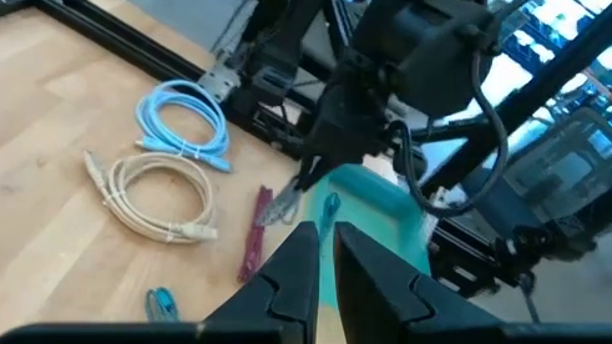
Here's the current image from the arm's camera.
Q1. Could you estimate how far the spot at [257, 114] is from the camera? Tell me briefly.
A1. Maybe 704 millimeters.

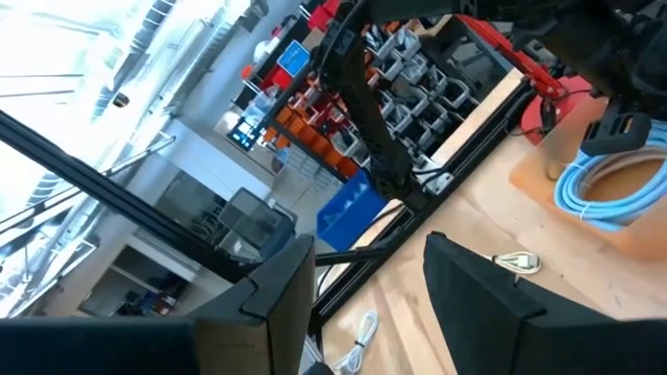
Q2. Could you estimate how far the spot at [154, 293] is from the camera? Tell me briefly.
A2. Maybe 5185 millimeters.

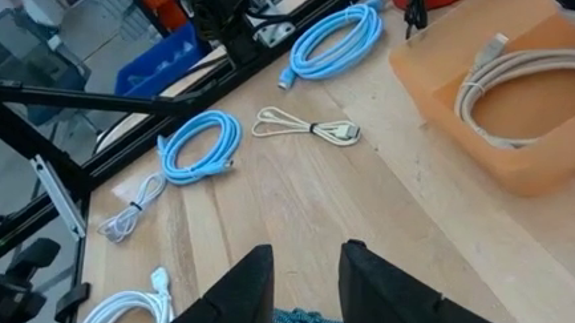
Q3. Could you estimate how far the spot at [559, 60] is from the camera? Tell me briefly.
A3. Maybe 385 millimeters.

